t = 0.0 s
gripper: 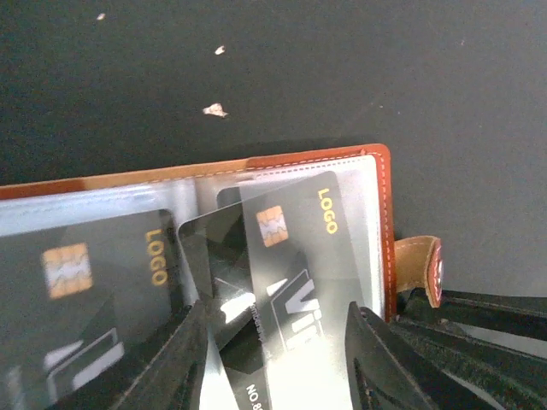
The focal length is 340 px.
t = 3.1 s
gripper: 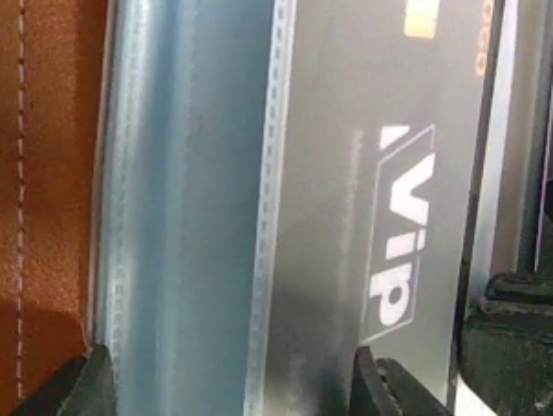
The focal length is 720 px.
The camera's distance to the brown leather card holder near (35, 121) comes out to 0.09 m.
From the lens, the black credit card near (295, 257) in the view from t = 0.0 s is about 0.10 m away.
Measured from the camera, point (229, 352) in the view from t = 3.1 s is 0.09 m away.
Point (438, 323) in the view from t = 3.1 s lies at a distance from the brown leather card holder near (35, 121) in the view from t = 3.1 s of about 0.07 m.
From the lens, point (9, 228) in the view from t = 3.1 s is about 0.09 m away.
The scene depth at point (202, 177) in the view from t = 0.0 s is 0.09 m.
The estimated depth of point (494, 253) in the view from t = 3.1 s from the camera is 0.13 m.
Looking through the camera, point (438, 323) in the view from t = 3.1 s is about 0.12 m away.
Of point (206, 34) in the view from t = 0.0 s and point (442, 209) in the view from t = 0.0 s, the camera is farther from point (442, 209) in the view from t = 0.0 s.
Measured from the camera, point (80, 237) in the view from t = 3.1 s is 0.09 m away.
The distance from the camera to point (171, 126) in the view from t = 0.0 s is 0.10 m.
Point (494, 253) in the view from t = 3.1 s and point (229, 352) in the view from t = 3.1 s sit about 0.06 m from each other.
